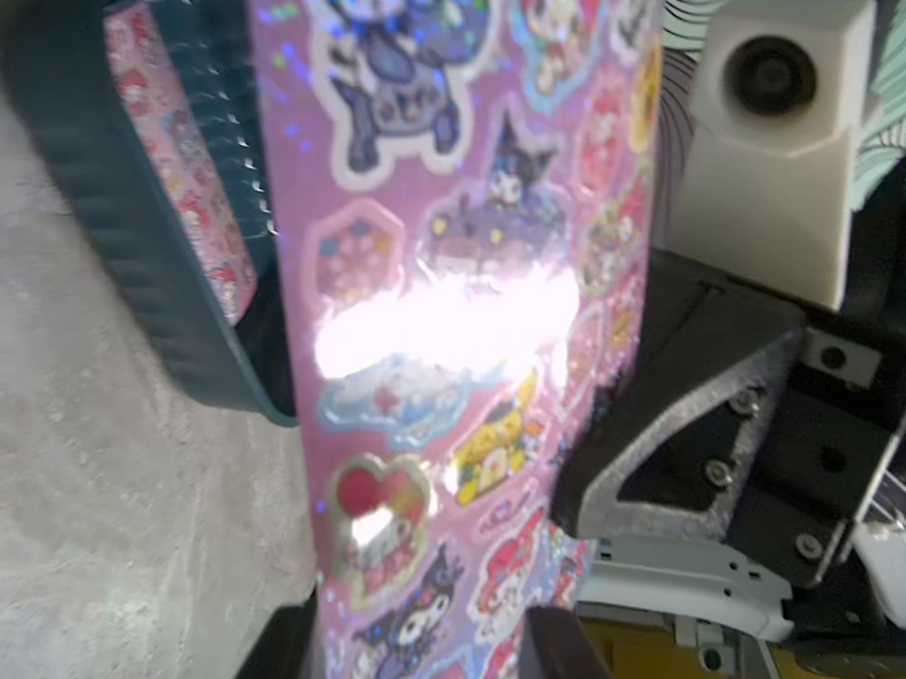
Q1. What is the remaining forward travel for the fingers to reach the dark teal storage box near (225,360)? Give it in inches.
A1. I'd say 7.6 inches.

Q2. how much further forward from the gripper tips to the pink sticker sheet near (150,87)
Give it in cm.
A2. It's 27.1 centimeters.

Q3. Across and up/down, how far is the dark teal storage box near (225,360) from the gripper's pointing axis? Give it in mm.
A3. It's 96 millimeters to the left and 85 millimeters down.

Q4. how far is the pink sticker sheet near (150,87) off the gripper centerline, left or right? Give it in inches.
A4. From here, 5.6 inches to the left.

